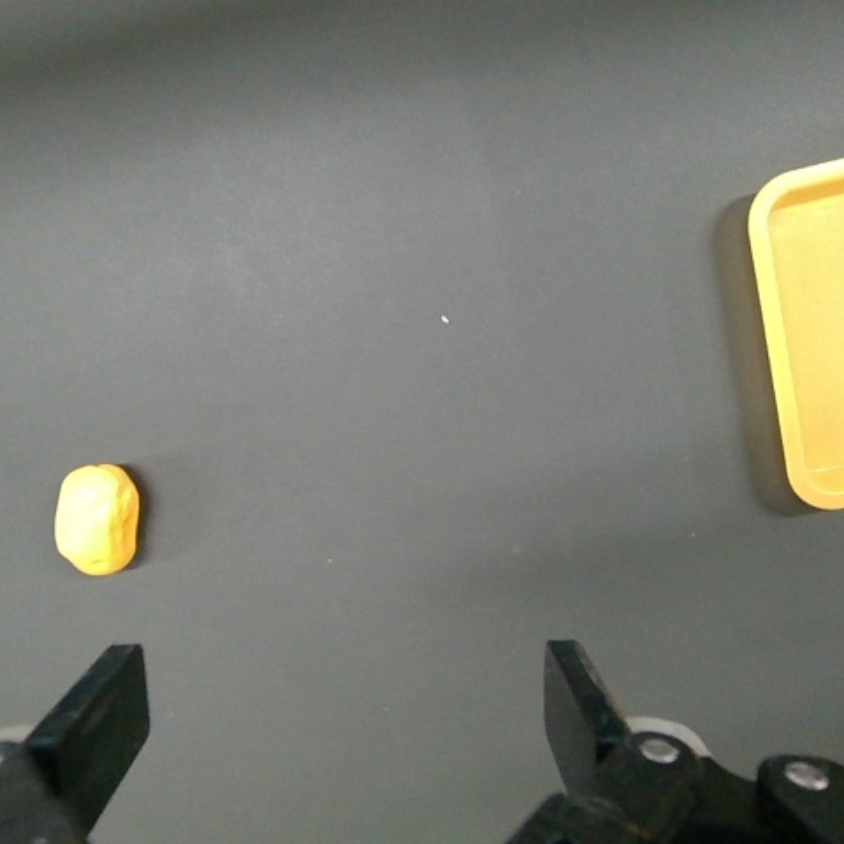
- the potato @ (x=97, y=521) left-right offset relative to the gripper (cm; positive means left): 22
- the potato @ (x=97, y=521) ahead of fingertips along the gripper's pointing direction (cm): 37
